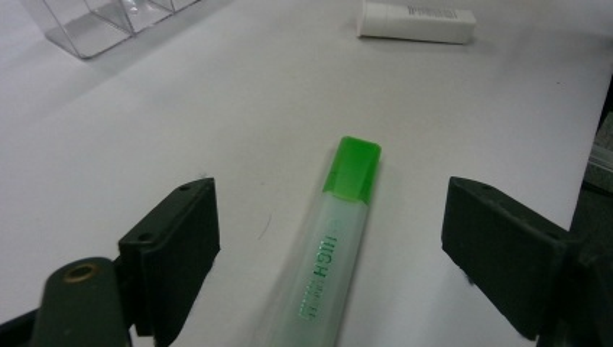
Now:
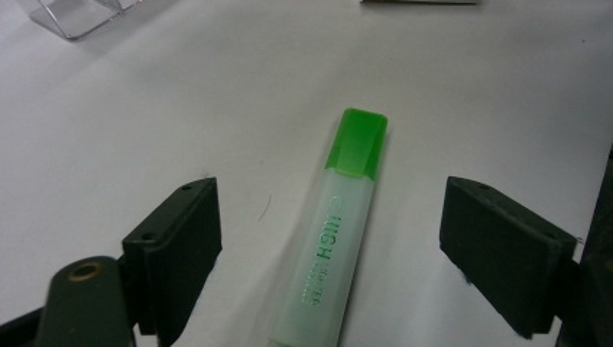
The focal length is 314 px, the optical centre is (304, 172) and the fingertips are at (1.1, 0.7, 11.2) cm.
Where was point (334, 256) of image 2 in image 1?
[330, 274]
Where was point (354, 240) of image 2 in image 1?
[349, 260]
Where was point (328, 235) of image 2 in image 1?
[324, 254]
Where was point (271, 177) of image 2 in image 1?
[271, 197]
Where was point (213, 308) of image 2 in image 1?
[213, 321]
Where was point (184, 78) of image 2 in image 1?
[190, 100]
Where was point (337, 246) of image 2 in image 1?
[333, 264]
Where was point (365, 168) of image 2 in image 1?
[359, 193]
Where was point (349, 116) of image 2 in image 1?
[345, 144]
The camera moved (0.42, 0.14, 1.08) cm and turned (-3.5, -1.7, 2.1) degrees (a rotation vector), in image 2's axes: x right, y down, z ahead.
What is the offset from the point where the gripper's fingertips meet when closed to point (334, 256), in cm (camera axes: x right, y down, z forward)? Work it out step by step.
Same point in image 1: (330, 274)
Lens distortion: small
Without the rotation = (330, 274) rotated by (3.5, 1.7, -2.1) degrees = (342, 252)
Parallax in x = 342 − 334 = 8 px, too small to triangulate
Depth ≈ 12.0 cm
Right of the camera = (x − centre x) × depth / focal length = (334 − 304) × 12.0 / 314 = 1.1 cm
Down from the camera = (y − centre y) × depth / focal length = (256 − 172) × 12.0 / 314 = 3.2 cm
From the fingertips = (right, down, depth) − fingertips = (1.1, 3.2, 12.0) − (1.1, 0.7, 11.2) = (0.0, 2.5, 0.8) cm
Between the fingers? no
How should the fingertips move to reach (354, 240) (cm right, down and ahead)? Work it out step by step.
Same point in image 1: (349, 260)
Lens distortion: small
Without the rotation = (349, 260) rotated by (3.5, 1.7, -2.1) degrees = (361, 238)
Parallax in x = 361 − 354 = 7 px, too small to triangulate
Depth ≈ 12.6 cm
Right of the camera = (x − centre x) × depth / focal length = (354 − 304) × 12.6 / 314 = 2.0 cm
Down from the camera = (y − centre y) × depth / focal length = (240 − 172) × 12.6 / 314 = 2.7 cm
From the fingertips = (right, down, depth) − fingertips = (2.0, 2.7, 12.6) − (1.1, 0.7, 11.2) = (0.9, 2.0, 1.4) cm
Between the fingers? no
